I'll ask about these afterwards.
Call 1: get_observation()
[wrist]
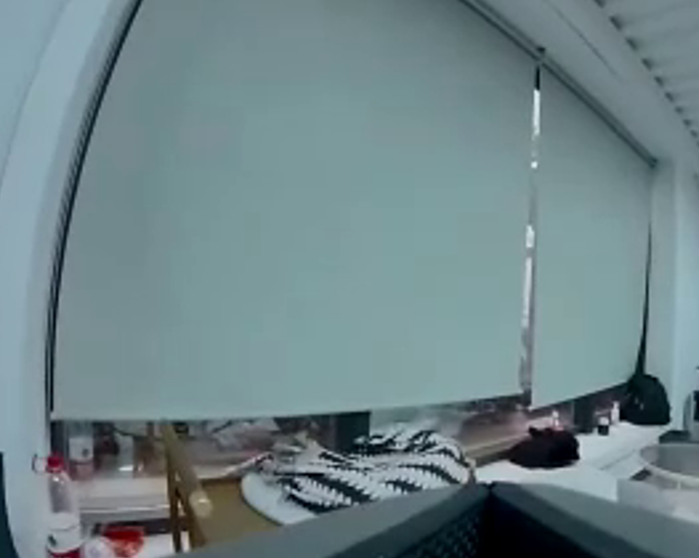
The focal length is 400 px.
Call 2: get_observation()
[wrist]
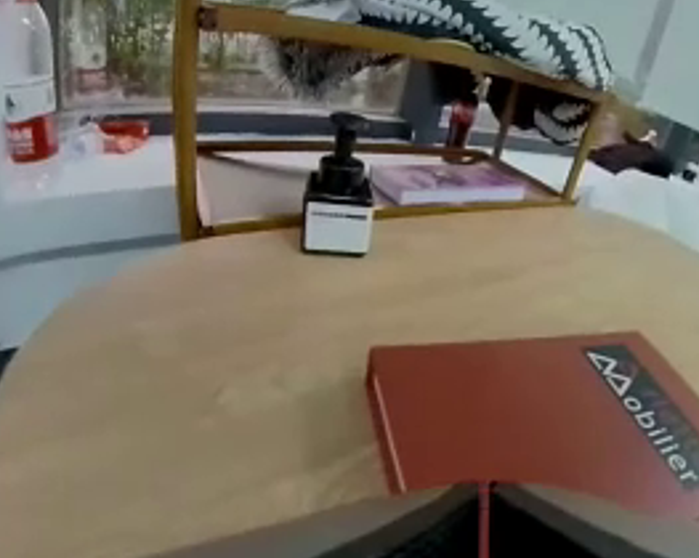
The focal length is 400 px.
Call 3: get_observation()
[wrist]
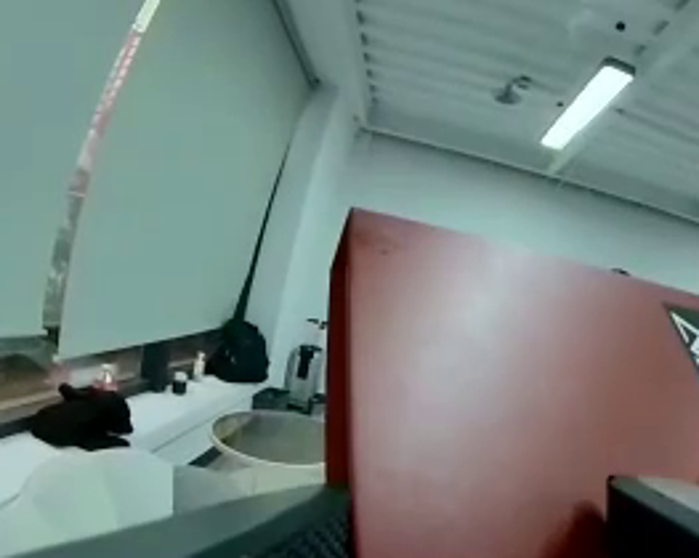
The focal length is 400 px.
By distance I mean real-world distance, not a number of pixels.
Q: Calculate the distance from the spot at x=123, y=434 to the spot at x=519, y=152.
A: 3.74 m
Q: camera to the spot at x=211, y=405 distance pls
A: 2.16 m
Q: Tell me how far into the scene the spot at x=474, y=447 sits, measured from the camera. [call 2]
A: 0.20 m
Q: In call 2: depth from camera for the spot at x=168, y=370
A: 0.28 m
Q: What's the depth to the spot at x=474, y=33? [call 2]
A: 0.42 m
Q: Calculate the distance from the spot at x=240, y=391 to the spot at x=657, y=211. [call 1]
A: 3.22 m
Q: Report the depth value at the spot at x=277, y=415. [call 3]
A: 1.99 m
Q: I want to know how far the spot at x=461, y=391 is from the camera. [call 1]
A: 1.52 m
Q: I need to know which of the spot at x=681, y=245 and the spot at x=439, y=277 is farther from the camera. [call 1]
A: The spot at x=681, y=245
